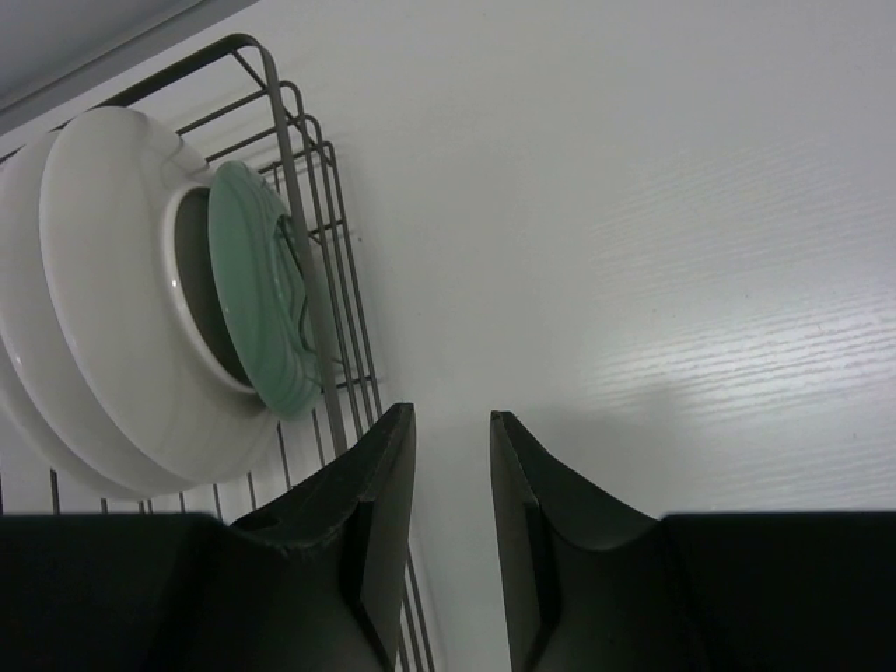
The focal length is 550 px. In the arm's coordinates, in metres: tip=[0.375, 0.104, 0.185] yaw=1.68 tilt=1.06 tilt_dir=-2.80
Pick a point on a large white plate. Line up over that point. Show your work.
Large white plate: pixel (112, 280)
Going straight down, the gripper lands at: (571, 427)
Error right in the image ~ -0.154 m
Error up in the image ~ 0.059 m
Image right, in the arm's axes = (cos(yaw), sin(yaw)) = (cos(1.68), sin(1.68)) = (-0.109, 0.994)
Image up, in the arm's axes = (-sin(yaw), cos(yaw)) = (-0.994, -0.109)
Move = error right * image right + error up * image up = -0.154 * (-0.109, 0.994) + 0.059 * (-0.994, -0.109) = (-0.042, -0.160) m
Goal = tip + move = (0.375, 0.104) + (-0.042, -0.160) = (0.333, -0.056) m
Length of the move = sqrt((-0.042)**2 + (-0.160)**2) = 0.165 m
Lined up already (within 0.02 m)? 0.165 >= 0.02, so no
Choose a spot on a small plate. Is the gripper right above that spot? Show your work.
Small plate: pixel (259, 308)
Going straight down, the gripper lands at: (571, 427)
Error right in the image ~ -0.131 m
Error up in the image ~ 0.058 m
Image right, in the arm's axes = (cos(yaw), sin(yaw)) = (cos(1.68), sin(1.68)) = (-0.109, 0.994)
Image up, in the arm's axes = (-sin(yaw), cos(yaw)) = (-0.994, -0.109)
Move = error right * image right + error up * image up = -0.131 * (-0.109, 0.994) + 0.058 * (-0.994, -0.109) = (-0.043, -0.137) m
Goal = tip + move = (0.375, 0.104) + (-0.043, -0.137) = (0.332, -0.033) m
Length of the move = sqrt((-0.043)**2 + (-0.137)**2) = 0.144 m
Lined up (within 0.02 m)? 0.144 >= 0.02, so no
